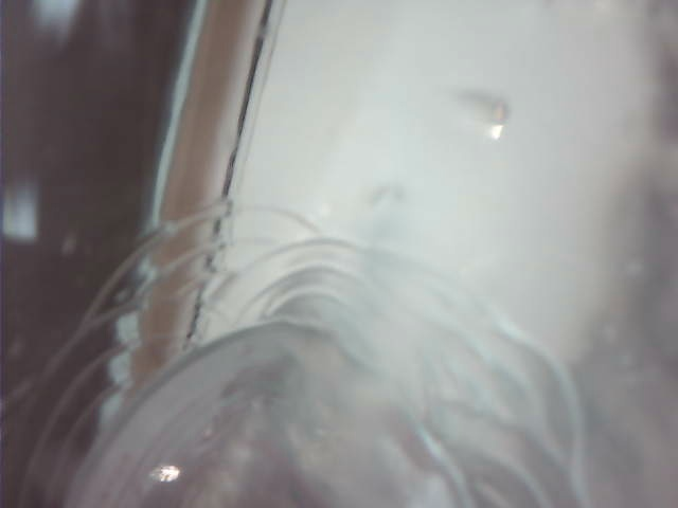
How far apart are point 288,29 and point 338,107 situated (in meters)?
0.091

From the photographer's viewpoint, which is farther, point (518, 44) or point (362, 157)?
point (362, 157)

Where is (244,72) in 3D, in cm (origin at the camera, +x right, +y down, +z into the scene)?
(-7.7, -13.6, 35.7)

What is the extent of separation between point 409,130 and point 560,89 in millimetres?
70

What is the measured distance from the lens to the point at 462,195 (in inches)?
7.46

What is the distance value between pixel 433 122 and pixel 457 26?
0.039 meters

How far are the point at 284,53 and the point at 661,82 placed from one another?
0.773 ft

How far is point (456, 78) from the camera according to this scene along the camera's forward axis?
0.196 meters

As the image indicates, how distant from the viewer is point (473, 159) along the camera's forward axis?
0.611ft

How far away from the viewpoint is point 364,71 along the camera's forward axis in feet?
0.806

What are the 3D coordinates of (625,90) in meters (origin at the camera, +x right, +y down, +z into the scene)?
(0.083, -0.049, 0.144)

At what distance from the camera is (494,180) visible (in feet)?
0.585

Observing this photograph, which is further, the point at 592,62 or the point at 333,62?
the point at 333,62

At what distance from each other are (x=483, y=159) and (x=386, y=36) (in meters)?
0.094

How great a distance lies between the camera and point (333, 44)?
0.270 metres

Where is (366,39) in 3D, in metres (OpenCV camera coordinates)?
(0.009, -0.111, 0.247)

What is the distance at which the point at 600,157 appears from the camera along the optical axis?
14.9cm

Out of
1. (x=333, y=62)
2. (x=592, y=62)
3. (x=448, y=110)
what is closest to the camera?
(x=592, y=62)

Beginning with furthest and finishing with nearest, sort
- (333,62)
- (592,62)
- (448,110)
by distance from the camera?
1. (333,62)
2. (448,110)
3. (592,62)

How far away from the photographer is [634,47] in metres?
0.144

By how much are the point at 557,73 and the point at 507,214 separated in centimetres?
4.9

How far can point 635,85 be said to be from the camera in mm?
142
